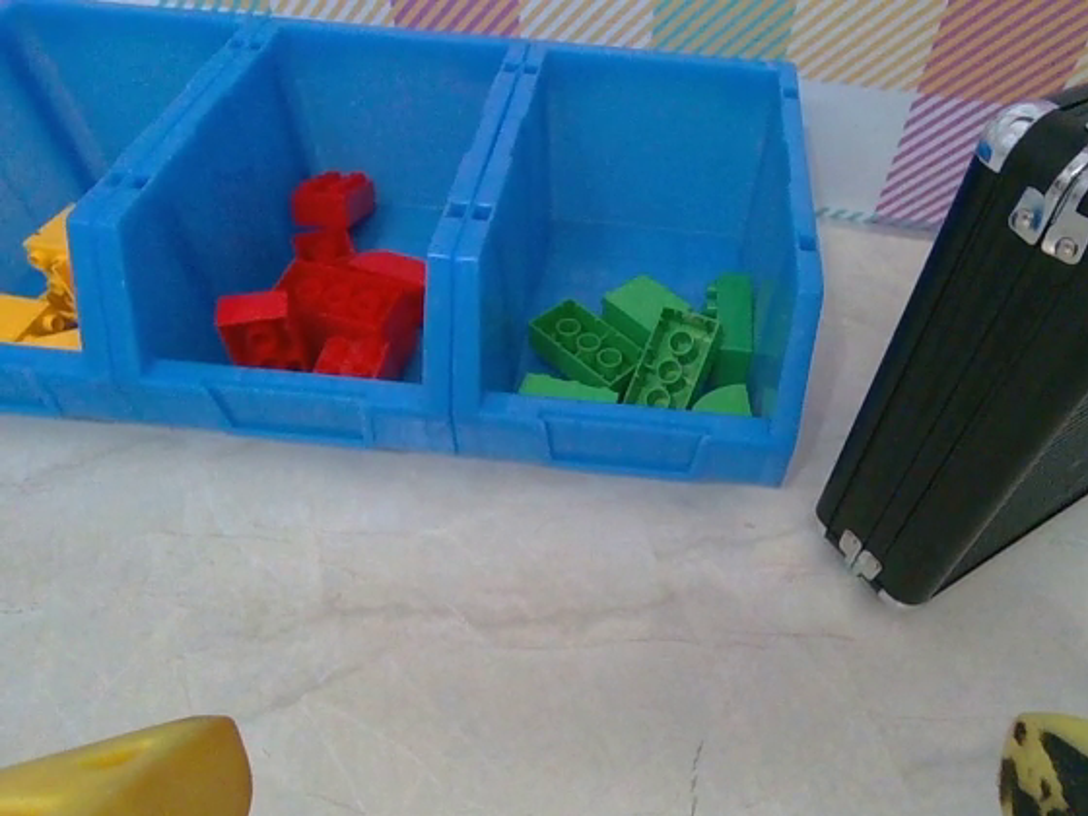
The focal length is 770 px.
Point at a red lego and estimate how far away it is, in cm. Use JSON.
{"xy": [335, 199], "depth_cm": 44.9}
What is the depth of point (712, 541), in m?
0.37
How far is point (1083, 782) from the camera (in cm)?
7.8
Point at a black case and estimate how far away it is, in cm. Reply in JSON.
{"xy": [1069, 335], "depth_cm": 20.9}
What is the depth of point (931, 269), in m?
0.24
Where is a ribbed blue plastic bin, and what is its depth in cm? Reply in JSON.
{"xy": [636, 164], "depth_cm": 46.8}
